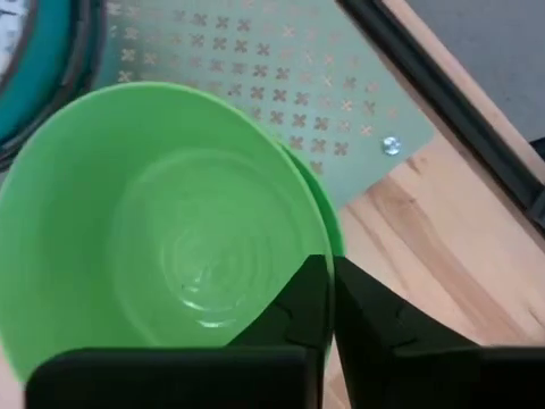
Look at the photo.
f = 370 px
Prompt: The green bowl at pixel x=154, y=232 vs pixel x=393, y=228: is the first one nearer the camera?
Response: Yes

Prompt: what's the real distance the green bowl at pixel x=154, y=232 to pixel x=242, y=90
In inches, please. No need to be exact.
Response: A straight line from the green bowl at pixel x=154, y=232 to pixel x=242, y=90 would be 4in long.

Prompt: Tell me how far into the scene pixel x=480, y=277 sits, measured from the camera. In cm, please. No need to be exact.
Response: The range from the camera to pixel x=480, y=277 is 32cm.

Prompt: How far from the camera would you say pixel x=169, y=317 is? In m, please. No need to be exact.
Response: Pixel x=169, y=317 lies at roughly 0.14m from the camera.

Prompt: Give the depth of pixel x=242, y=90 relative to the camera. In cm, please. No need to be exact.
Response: The camera is separated from pixel x=242, y=90 by 20cm.

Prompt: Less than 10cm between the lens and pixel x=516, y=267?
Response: No

